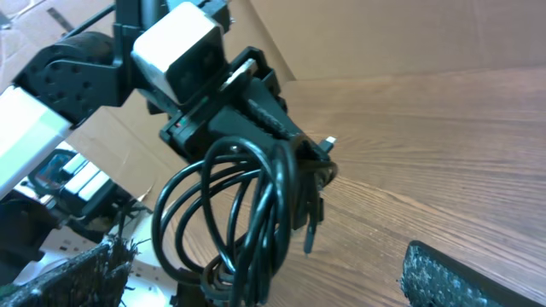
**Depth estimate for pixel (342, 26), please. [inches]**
approx. 31 in

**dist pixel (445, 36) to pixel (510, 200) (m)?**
approx. 0.40 m

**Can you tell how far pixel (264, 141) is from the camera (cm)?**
approx. 18 cm

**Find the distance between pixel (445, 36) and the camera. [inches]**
approx. 24 in

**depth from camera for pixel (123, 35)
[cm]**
approx. 22 cm

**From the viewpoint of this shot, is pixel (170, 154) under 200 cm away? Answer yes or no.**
yes

